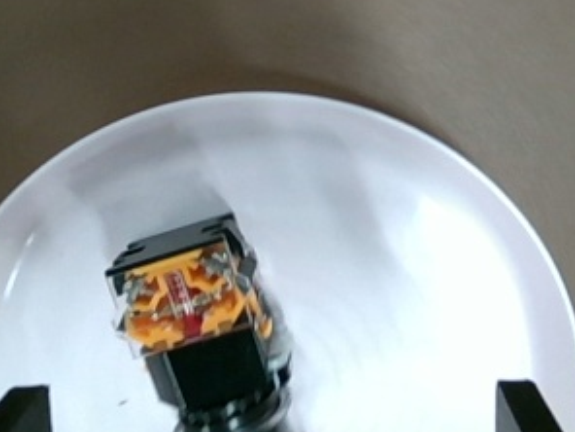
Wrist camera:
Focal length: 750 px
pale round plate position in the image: (436,236)
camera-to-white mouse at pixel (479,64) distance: not visible
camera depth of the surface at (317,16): 205 millimetres
